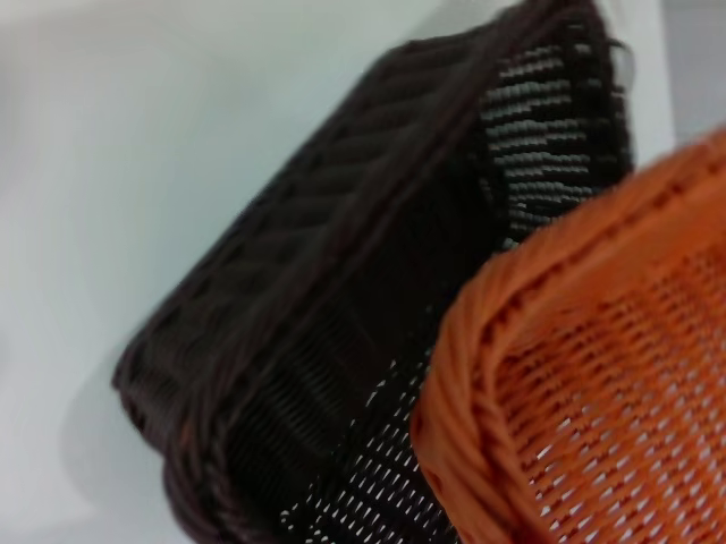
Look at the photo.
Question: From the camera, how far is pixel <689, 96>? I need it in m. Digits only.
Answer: 0.674

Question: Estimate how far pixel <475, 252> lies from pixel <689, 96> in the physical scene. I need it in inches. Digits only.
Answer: 15.4

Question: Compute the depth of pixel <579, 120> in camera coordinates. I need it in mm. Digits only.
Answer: 353

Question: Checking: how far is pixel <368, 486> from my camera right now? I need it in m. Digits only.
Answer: 0.369

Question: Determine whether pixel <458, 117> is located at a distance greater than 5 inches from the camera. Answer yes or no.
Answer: yes

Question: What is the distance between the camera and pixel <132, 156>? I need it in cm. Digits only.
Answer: 27.1

